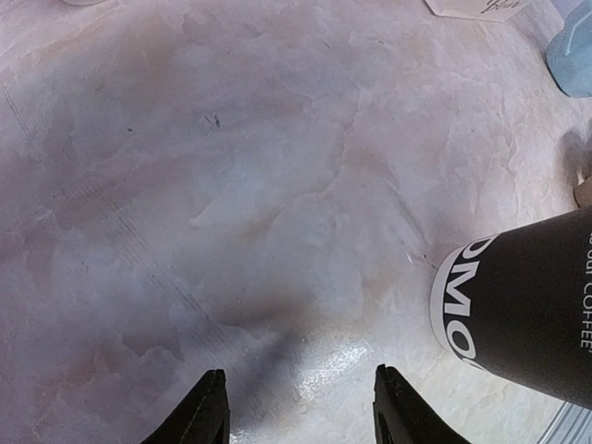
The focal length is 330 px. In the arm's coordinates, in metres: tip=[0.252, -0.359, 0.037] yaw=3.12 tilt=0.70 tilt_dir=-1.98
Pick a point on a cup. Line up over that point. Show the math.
Cup: pixel (527, 314)
Going straight down, the gripper lands at: (277, 362)
Offset right in the picture ≈ 0.067 m
Offset up in the picture ≈ 0.018 m
Picture right, in the arm's axes = (cos(yaw), sin(yaw)) = (cos(3.12), sin(3.12)) = (-1.000, 0.022)
Picture up, in the arm's axes = (-sin(yaw), cos(yaw)) = (-0.022, -1.000)
Move = offset right * picture right + offset up * picture up = 0.067 * (-1.000, 0.022) + 0.018 * (-0.022, -1.000) = (-0.067, -0.017) m
New position = tip + move = (0.252, -0.359) + (-0.067, -0.017) = (0.185, -0.376) m
Length of the move = sqrt((-0.067)^2 + (-0.017)^2) = 0.069 m
Lined up before the move (within 0.02 m)? 0.069 >= 0.02, so no
